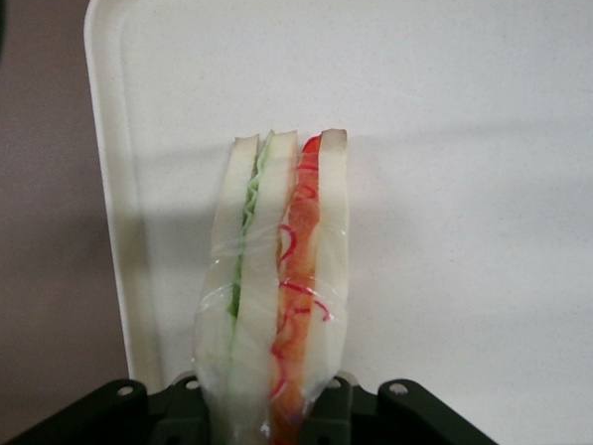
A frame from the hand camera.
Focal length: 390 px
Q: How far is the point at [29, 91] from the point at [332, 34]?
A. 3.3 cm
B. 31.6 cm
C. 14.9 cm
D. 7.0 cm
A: C
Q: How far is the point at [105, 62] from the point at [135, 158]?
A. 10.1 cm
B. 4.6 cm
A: B
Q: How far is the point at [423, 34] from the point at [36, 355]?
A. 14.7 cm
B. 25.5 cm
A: B
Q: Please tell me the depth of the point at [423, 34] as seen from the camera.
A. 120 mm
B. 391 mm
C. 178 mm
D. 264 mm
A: C
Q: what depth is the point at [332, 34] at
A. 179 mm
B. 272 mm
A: A
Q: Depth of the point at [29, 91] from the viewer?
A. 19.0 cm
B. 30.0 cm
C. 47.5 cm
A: A
